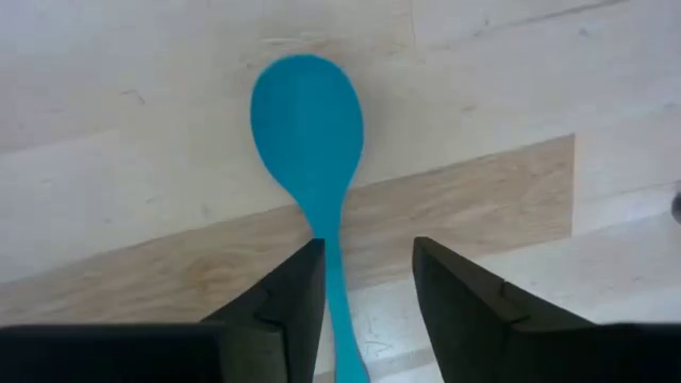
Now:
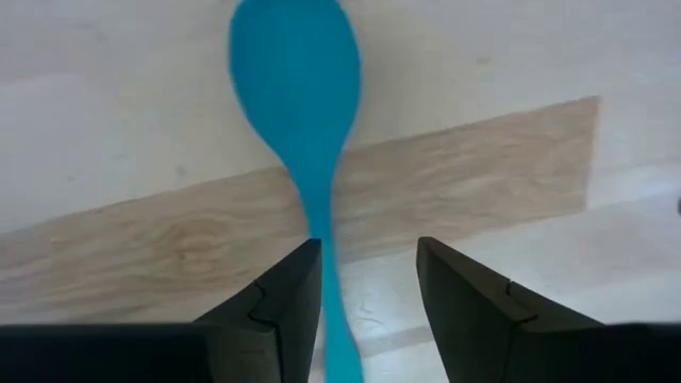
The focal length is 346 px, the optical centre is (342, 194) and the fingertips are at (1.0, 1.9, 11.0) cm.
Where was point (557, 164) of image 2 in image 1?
[541, 194]
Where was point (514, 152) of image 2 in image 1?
[502, 185]
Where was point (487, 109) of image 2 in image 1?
[475, 149]
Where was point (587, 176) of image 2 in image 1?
[571, 204]
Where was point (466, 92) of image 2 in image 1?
[455, 135]
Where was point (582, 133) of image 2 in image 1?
[562, 167]
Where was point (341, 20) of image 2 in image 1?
[345, 80]
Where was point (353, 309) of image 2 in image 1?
[362, 333]
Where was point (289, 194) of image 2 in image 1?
[303, 229]
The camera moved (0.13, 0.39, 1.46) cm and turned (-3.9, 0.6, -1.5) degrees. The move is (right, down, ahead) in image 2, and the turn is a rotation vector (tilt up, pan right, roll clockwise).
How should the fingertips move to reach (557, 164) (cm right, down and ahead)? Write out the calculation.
In image 1: (541, 194)
Lens distortion: small
Without the rotation = (541, 194) rotated by (3.9, -0.6, 1.5) degrees = (537, 176)
Disparity in x = 537 - 557 = -20 px
Pixels from centre = 537 - 342 = 195 px
Depth = (focal length × move right - pixels from centre × move ahead) / disparity = (346 × 0.13 - 195 × 1.46) / (-20) = (44.98 - 284.7) / (-20) = -239.72 / (-20) = 12.0 cm
Right of the camera = (x - centre x) × depth / focal length = (557 - 342) × 12.0 / 346 = 7.5 cm
Down from the camera = (y - centre y) × depth / focal length = (164 - 194) × 12.0 / 346 = -1.0 cm
From the fingertips = (right, down, depth) - fingertips = (7.5, -1.0, 12.0) - (1.0, 1.9, 11.0) = (6.5, -2.9, 1.0) cm
Between the fingers? no
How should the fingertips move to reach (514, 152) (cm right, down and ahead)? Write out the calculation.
In image 1: (502, 185)
Lens distortion: small
Without the rotation = (502, 185) rotated by (3.9, -0.6, 1.5) degrees = (499, 166)
Disparity in x = 499 - 514 = -15 px
Pixels from centre = 499 - 342 = 157 px
Depth = (focal length × move right - pixels from centre × move ahead) / disparity = (346 × 0.13 - 157 × 1.46) / (-15) = (44.98 - 229.22) / (-15) = -184.24 / (-15) = 12.3 cm
Right of the camera = (x - centre x) × depth / focal length = (514 - 342) × 12.3 / 346 = 6.1 cm
Down from the camera = (y - centre y) × depth / focal length = (152 - 194) × 12.3 / 346 = -1.5 cm
From the fingertips = (right, down, depth) - fingertips = (6.1, -1.5, 12.3) - (1.0, 1.9, 11.0) = (5.1, -3.4, 1.3) cm
Between the fingers? no
